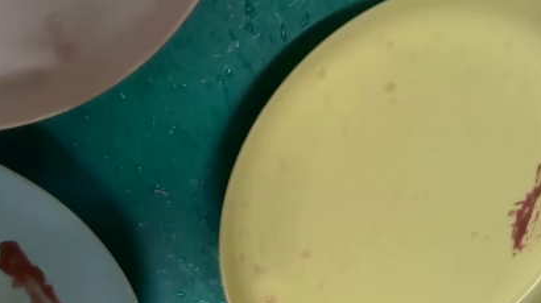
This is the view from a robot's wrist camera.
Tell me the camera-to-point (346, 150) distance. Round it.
7 inches
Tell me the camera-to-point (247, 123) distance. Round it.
7 inches
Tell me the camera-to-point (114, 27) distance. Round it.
6 inches
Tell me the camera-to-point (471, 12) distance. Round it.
7 inches
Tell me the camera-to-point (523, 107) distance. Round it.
8 inches
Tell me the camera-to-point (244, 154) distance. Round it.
6 inches
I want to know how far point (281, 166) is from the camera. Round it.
7 inches
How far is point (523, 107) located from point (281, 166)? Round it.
4 inches
